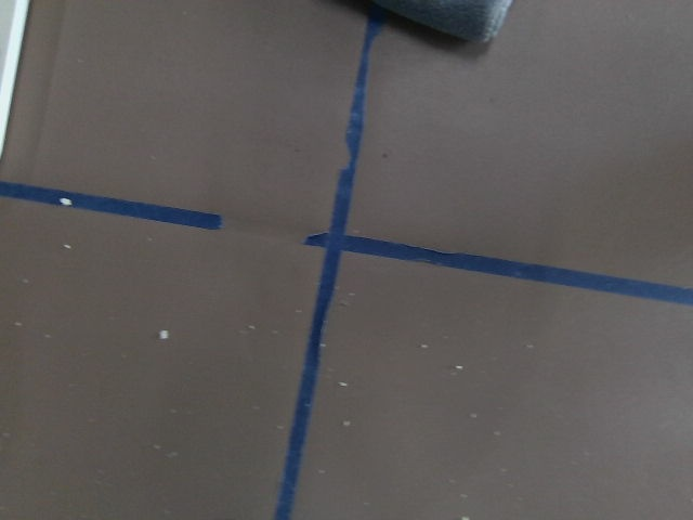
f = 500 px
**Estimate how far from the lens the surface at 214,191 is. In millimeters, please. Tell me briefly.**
In this image, the depth of the surface at 214,191 is roughly 314 mm.

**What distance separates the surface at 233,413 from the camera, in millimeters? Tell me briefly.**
The surface at 233,413 sits 308 mm from the camera.

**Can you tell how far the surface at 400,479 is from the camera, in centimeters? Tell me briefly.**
From where the picture was taken, the surface at 400,479 is about 30.2 cm away.

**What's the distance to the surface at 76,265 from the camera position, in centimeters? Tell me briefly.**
The surface at 76,265 has a depth from the camera of 31.5 cm.

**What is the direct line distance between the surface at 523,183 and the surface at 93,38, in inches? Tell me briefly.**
The straight-line distance between the surface at 523,183 and the surface at 93,38 is 11.3 in.

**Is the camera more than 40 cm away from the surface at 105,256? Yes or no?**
no

